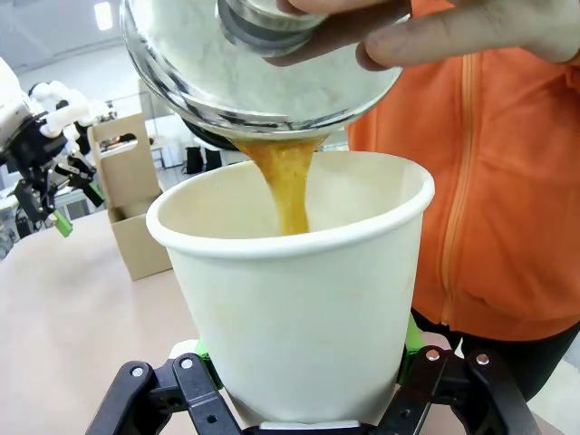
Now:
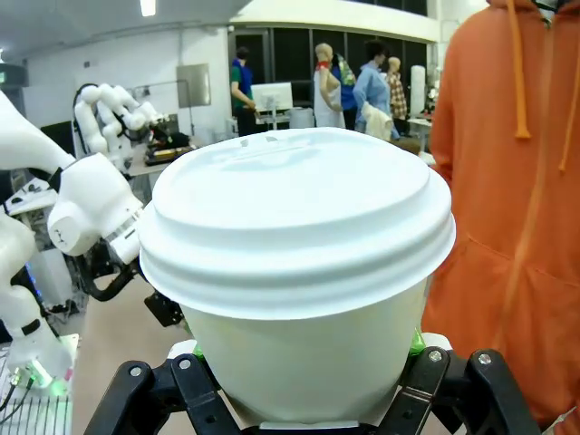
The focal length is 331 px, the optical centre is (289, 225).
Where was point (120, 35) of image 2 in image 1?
[81, 53]
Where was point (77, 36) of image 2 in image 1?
[38, 57]
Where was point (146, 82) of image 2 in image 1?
[109, 97]
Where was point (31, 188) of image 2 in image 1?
out of view
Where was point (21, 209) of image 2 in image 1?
out of view
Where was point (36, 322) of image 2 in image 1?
out of view
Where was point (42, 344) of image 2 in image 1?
out of view
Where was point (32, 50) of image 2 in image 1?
out of view
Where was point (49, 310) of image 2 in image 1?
hidden
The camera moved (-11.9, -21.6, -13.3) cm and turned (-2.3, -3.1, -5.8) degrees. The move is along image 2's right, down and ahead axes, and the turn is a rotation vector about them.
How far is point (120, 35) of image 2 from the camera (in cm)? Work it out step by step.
In image 1: (81, 53)
Lens distortion: too large to triangulate
Depth ≈ 468.9 cm
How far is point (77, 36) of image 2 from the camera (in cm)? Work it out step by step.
In image 1: (38, 57)
Lens distortion: too large to triangulate
Depth ≈ 409.0 cm
